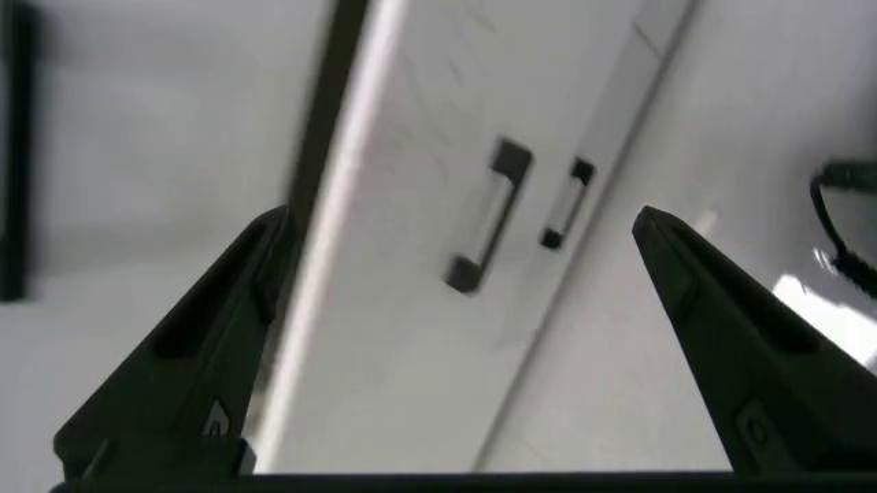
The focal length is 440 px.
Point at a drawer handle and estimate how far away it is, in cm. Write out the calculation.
Position in the image: (555, 225)
Opposite edges: (548, 248), (587, 162)
Apparent span = √((587 - 548)² + (248 - 162)²) = 94 px
Physical span ≈ 8.7 cm
Distance from the camera = focal length × physical span / apparent span = 440 × 8.7 / 94 = 40.7 cm
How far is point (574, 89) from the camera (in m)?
0.346
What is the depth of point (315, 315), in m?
0.271
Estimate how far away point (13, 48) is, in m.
0.137
